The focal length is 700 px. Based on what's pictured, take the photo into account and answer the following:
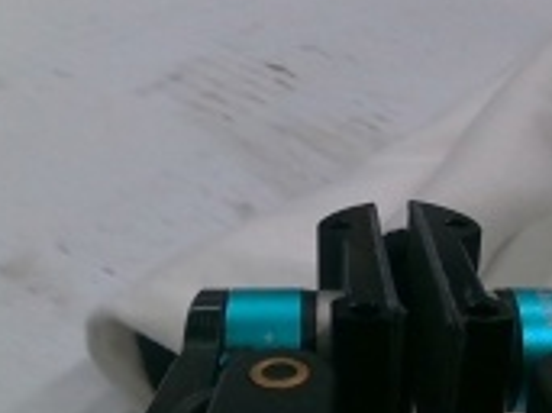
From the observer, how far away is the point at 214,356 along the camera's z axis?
86mm

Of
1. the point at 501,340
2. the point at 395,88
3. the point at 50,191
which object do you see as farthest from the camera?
the point at 395,88

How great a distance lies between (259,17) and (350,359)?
0.319 meters

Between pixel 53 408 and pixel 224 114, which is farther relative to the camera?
pixel 224 114

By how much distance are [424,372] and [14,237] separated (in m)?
0.158

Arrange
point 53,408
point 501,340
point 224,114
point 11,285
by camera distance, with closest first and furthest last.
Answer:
point 501,340, point 53,408, point 11,285, point 224,114

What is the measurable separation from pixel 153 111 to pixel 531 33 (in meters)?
0.268

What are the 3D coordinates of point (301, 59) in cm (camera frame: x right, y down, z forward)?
(1.3, -7.0, 34.5)

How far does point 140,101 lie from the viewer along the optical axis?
288mm

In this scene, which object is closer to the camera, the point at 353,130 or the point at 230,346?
the point at 230,346

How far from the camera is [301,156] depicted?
0.902 ft

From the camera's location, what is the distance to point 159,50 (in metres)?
0.329

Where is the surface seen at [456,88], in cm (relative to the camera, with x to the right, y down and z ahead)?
(9.1, -5.9, 34.9)

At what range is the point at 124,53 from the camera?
32.0 cm

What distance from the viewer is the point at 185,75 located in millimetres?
313

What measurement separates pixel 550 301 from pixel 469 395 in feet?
0.054

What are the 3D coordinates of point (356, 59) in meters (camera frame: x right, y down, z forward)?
(0.041, -0.073, 0.355)

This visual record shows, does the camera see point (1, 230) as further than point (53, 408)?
Yes

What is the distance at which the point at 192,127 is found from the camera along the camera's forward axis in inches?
11.01

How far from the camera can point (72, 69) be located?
302mm

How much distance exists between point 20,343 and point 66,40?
6.98 inches

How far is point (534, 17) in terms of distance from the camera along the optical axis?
18.29 inches
